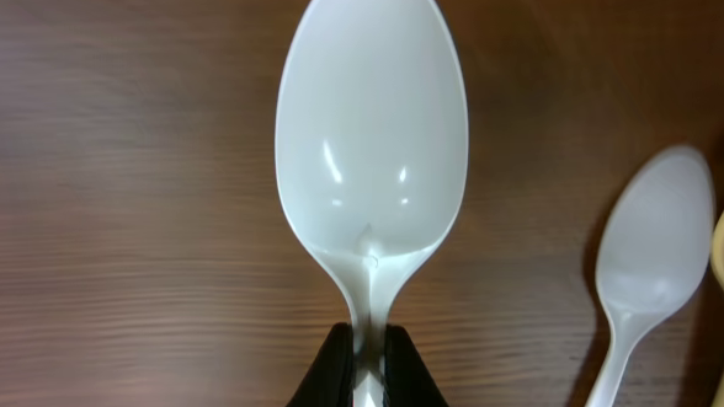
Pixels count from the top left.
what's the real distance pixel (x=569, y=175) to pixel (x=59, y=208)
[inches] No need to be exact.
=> About 7 inches
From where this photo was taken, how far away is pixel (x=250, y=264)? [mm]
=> About 144 millimetres
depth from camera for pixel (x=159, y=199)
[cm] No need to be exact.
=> About 14 centimetres
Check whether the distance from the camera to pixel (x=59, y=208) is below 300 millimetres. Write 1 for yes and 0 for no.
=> 1
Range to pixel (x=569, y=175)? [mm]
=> About 133 millimetres
